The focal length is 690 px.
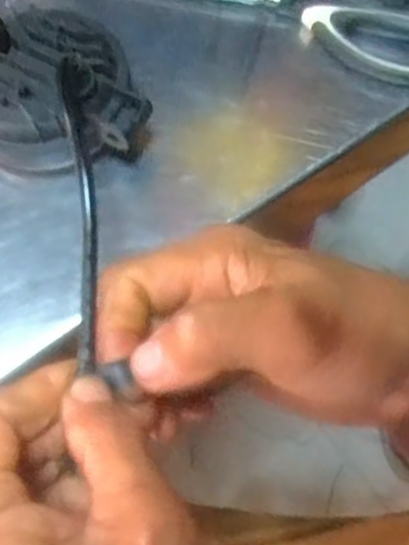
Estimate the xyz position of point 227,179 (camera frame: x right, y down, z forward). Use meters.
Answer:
(0.010, -0.042, 0.309)

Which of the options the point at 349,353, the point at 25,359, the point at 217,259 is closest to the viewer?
the point at 349,353

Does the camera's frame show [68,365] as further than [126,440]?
Yes

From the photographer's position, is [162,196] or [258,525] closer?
[162,196]

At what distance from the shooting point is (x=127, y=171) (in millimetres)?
311

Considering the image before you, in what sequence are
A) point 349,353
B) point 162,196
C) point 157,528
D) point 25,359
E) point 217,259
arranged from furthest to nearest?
1. point 162,196
2. point 25,359
3. point 217,259
4. point 349,353
5. point 157,528

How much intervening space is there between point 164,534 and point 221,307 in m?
0.068

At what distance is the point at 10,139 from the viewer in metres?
0.289

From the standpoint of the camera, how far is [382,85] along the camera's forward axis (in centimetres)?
33.3

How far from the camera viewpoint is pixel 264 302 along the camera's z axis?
223 mm

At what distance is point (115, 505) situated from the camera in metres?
0.193

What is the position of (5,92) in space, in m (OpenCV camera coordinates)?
(-0.084, -0.076, 0.286)

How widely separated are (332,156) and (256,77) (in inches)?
2.15

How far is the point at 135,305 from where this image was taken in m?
0.244

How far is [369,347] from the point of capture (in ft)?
0.744

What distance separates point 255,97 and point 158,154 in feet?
0.181

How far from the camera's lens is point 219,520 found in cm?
48.8

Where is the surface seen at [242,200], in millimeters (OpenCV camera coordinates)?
(17, -32, 305)

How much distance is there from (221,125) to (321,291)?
123 millimetres

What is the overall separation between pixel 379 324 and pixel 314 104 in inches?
5.34

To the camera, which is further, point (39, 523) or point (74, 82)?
point (74, 82)

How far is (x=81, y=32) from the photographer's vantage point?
29.8cm

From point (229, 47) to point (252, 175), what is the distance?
0.078 metres
